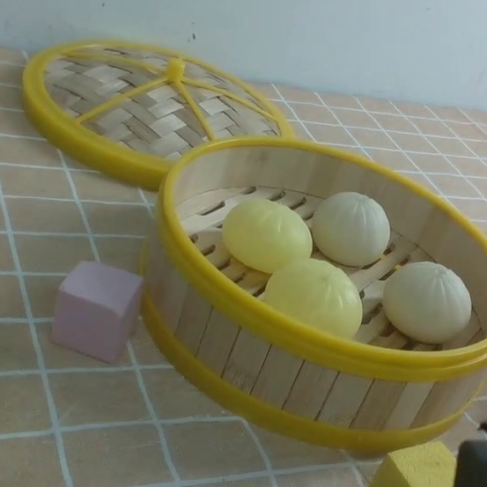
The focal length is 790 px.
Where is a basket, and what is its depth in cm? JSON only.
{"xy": [367, 394], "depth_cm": 39.3}
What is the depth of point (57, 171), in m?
0.547
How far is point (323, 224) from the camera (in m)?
0.496
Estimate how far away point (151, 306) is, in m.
0.439
